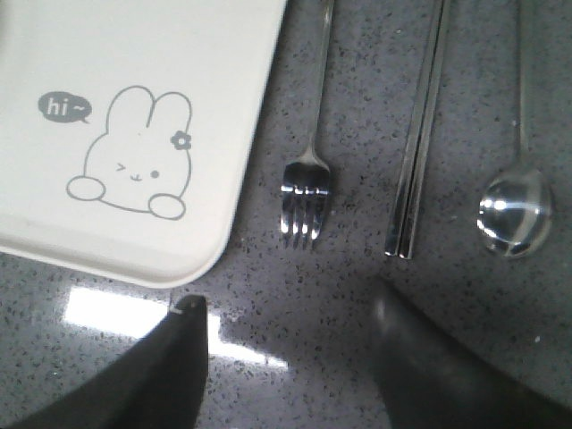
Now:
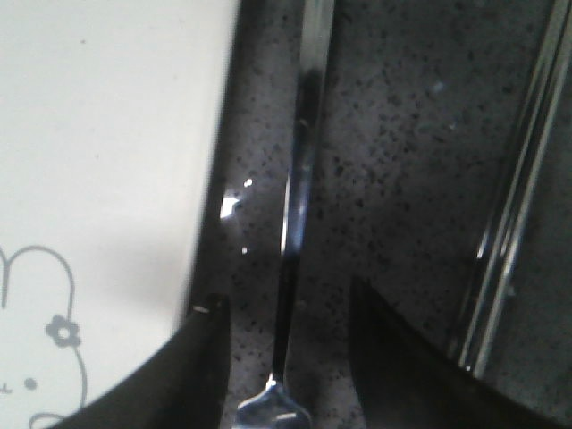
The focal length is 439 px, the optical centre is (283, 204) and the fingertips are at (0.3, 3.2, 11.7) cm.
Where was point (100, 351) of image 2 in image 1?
[202, 151]
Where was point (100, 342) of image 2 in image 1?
[202, 146]
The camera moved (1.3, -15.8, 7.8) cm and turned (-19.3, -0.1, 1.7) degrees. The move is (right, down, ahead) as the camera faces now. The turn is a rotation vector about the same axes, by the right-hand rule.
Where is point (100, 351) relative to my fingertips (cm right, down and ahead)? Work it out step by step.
Match in image 1: (202, 151)
Lens distortion: small
With the camera's turn undone = (202, 151) rotated by (19.3, 0.1, -1.7) degrees = (190, -9)
Disparity in y = -9 - 351 = -360 px
Pixels from centre = -9 - 204 = -213 px
Depth = (focal length × move down - pixels from centre × move ahead) / disparity = (439 × (-15.8) - (-213) × 7.8) / (-360) = (-6936.2 - (-1661.4)) / (-360) = -5274.8 / (-360) = 14.7 cm
Right of the camera = (x - centre x) × depth / focal length = (100 - 283) × 14.7 / 439 = -6.1 cm
Down from the camera = (y - centre y) × depth / focal length = (351 - 204) × 14.7 / 439 = 4.9 cm
From the fingertips = (right, down, depth) - fingertips = (-6.1, 4.9, 14.7) - (0.3, 3.2, 11.7) = (-6.4, 1.7, 3.0) cm
Between the fingers? no
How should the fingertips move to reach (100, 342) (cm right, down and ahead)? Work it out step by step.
Match in image 1: (202, 146)
Lens distortion: small
With the camera's turn undone = (202, 146) rotated by (19.3, 0.1, -1.7) degrees = (190, -15)
Disparity in y = -15 - 342 = -357 px
Pixels from centre = -15 - 204 = -219 px
Depth = (focal length × move down - pixels from centre × move ahead) / disparity = (439 × (-15.8) - (-219) × 7.8) / (-357) = (-6936.2 - (-1708.2)) / (-357) = -5228 / (-357) = 14.6 cm
Right of the camera = (x - centre x) × depth / focal length = (100 - 283) × 14.6 / 439 = -6.1 cm
Down from the camera = (y - centre y) × depth / focal length = (342 - 204) × 14.6 / 439 = 4.6 cm
From the fingertips = (right, down, depth) - fingertips = (-6.1, 4.6, 14.6) - (0.3, 3.2, 11.7) = (-6.4, 1.4, 2.9) cm
Between the fingers? no
